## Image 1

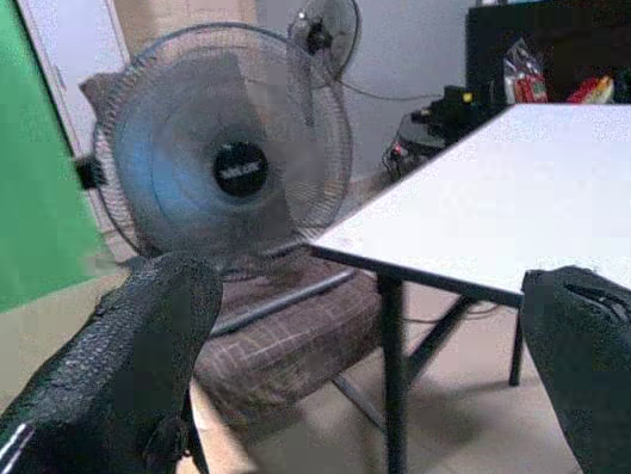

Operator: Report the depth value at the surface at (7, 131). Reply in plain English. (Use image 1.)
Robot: The camera sees the surface at (7, 131) at a depth of 431 mm.
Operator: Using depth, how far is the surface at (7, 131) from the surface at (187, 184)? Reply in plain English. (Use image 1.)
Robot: Taking depth into account, the surface at (7, 131) and the surface at (187, 184) are 351 mm apart.
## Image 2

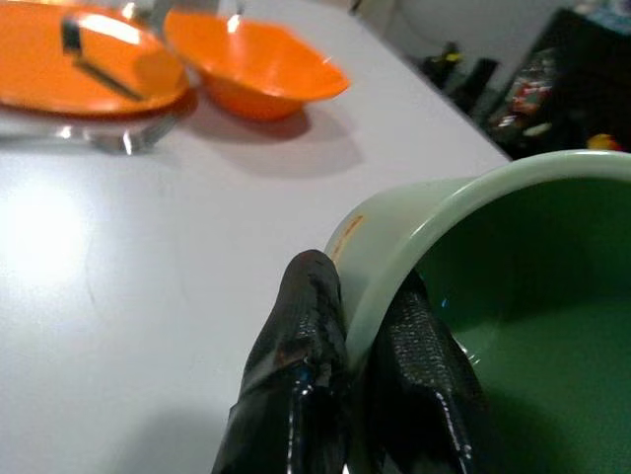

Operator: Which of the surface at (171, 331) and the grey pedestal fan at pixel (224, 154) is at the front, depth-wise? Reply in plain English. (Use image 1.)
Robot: The surface at (171, 331) and the grey pedestal fan at pixel (224, 154) differ in depth, and the closer of them is the surface at (171, 331).
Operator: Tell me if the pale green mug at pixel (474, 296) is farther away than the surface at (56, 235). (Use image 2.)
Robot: no
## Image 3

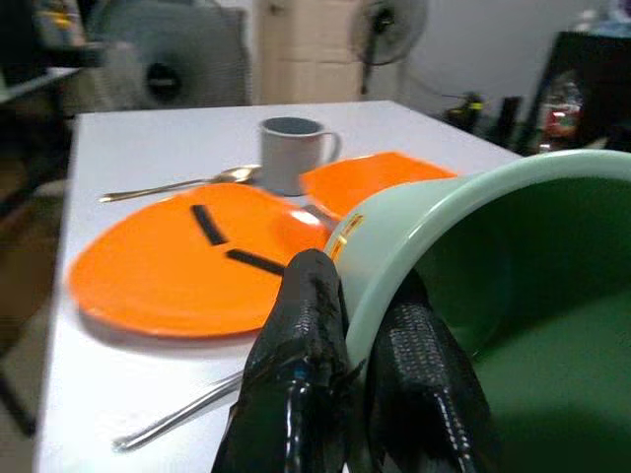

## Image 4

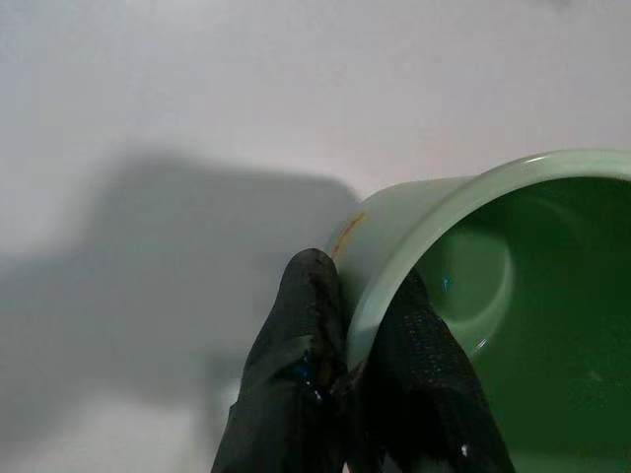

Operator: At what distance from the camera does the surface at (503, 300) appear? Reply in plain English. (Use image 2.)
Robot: The camera sees the surface at (503, 300) at a depth of 140 mm.
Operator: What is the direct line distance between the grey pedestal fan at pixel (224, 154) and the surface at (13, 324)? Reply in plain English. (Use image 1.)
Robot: The straight-line distance between the grey pedestal fan at pixel (224, 154) and the surface at (13, 324) is 411 mm.
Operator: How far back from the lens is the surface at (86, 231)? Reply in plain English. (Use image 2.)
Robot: The surface at (86, 231) is at a depth of 228 mm.
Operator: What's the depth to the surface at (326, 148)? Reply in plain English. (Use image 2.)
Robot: From the lens, the surface at (326, 148) is about 378 mm away.
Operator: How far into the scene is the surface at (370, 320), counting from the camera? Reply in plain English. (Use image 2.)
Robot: The surface at (370, 320) appears at a camera distance of 66 mm.
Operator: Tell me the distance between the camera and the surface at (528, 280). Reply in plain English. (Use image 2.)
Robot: The surface at (528, 280) appears at a camera distance of 134 mm.
